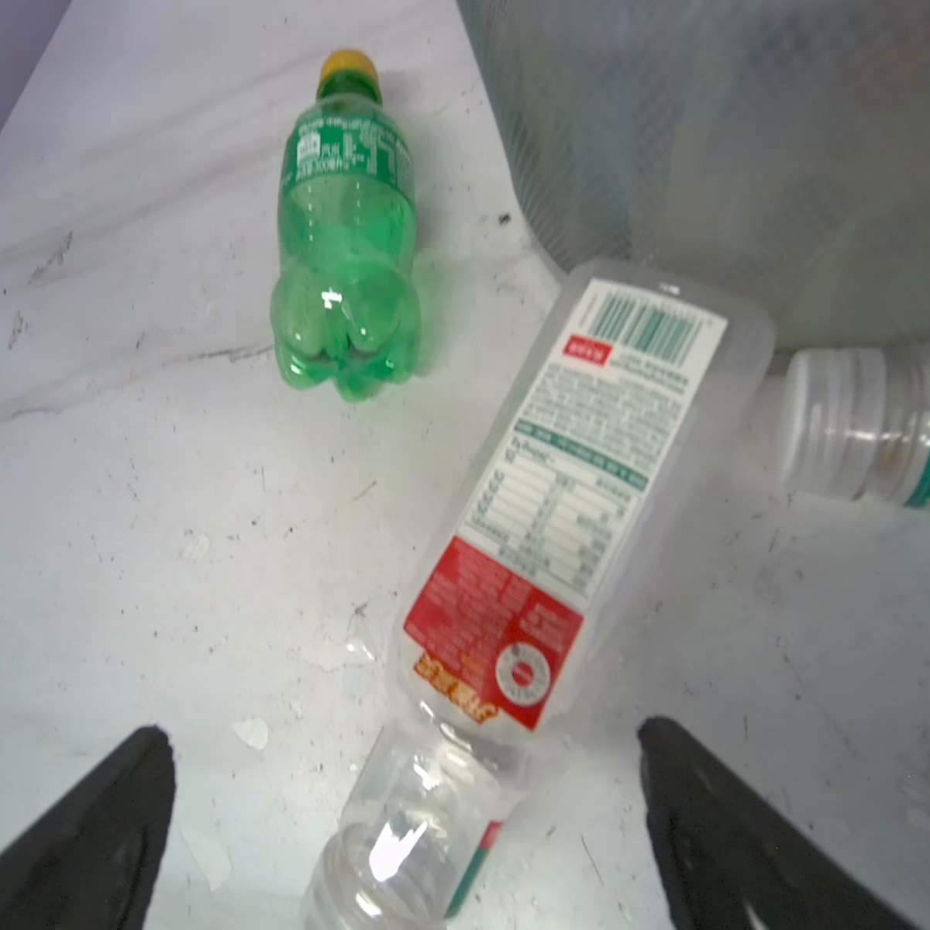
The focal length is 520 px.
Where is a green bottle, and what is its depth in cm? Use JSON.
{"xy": [343, 308], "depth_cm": 19.3}
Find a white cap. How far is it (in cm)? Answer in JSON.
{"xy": [829, 418], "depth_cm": 14.0}
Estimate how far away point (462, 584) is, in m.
0.141
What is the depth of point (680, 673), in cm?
16.6
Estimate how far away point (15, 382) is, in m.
0.354
